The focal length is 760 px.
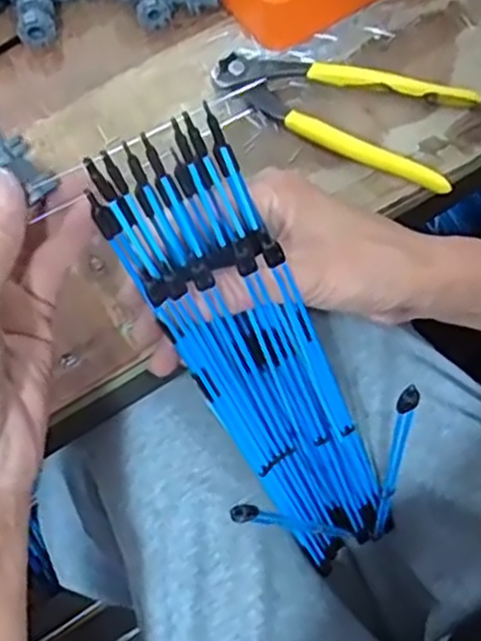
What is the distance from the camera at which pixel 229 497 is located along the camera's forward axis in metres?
0.44

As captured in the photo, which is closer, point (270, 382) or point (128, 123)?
point (270, 382)

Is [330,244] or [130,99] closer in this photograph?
[330,244]

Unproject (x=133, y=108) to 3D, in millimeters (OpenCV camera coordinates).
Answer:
(-68, -135, 482)

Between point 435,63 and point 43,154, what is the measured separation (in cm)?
25.8

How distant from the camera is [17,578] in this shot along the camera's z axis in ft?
1.01

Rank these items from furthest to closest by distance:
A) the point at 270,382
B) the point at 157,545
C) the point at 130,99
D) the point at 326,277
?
the point at 130,99
the point at 157,545
the point at 270,382
the point at 326,277

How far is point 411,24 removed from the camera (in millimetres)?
493

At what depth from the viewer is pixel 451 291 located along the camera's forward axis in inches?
13.39

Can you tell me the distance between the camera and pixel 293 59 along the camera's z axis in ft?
1.60

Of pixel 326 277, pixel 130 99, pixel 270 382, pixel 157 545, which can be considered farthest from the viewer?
pixel 130 99

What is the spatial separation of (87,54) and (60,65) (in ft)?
0.06

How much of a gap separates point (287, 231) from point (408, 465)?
191 mm

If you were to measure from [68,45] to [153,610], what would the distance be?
1.170ft

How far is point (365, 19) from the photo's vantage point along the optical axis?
49.7cm

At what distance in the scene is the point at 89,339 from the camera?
0.43 metres

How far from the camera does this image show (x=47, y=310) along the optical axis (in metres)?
0.34

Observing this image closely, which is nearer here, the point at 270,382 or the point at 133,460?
the point at 270,382

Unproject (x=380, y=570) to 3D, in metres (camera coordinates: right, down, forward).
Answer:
(0.091, 0.161, 0.494)

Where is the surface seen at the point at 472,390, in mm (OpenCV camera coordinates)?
(150, 46, 486)

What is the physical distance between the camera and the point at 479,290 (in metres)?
0.34

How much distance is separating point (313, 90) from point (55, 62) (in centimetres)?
17.0

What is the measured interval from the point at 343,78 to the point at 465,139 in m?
0.09
